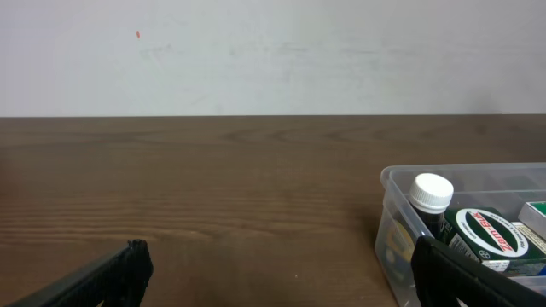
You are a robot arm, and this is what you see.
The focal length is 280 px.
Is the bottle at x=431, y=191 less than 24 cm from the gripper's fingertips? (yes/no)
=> Yes.
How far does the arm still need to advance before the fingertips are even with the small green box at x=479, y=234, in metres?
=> About 0.118 m.
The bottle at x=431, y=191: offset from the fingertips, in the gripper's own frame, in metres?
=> Right: 0.126 m / down: 0.052 m / forward: 0.116 m.
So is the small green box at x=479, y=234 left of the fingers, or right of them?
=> Right.
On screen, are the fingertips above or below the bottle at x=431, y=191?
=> Below.
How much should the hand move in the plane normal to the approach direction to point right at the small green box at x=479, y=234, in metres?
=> Right: 0.183 m / down: 0.099 m.
